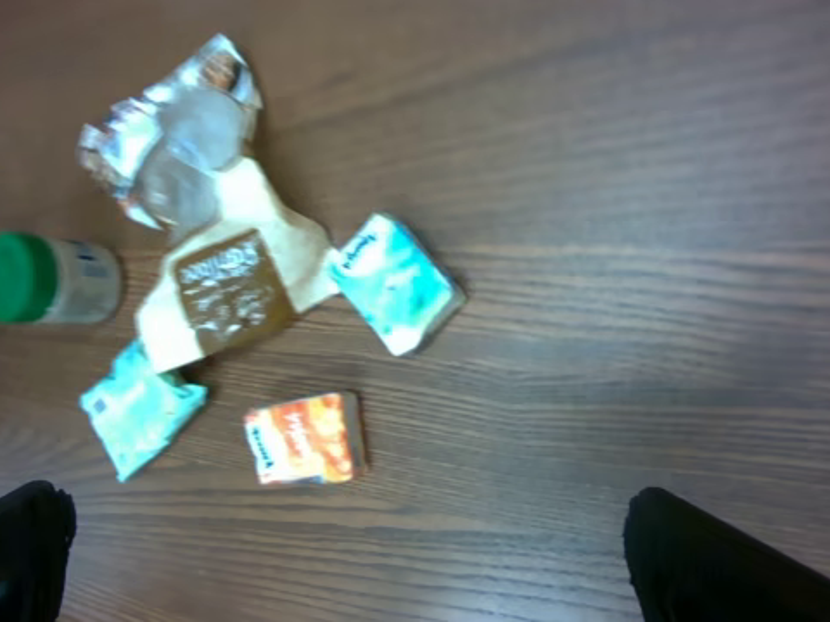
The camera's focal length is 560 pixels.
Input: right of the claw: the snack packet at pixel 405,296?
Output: Yes.
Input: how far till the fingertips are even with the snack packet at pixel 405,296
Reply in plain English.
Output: Still 226 mm.
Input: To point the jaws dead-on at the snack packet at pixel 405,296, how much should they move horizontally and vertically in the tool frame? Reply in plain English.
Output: Go 24 mm right and 57 mm down.
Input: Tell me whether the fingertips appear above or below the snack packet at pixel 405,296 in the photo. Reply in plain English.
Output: In the photo, the fingertips are below the snack packet at pixel 405,296.
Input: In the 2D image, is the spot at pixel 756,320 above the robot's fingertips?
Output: Yes.
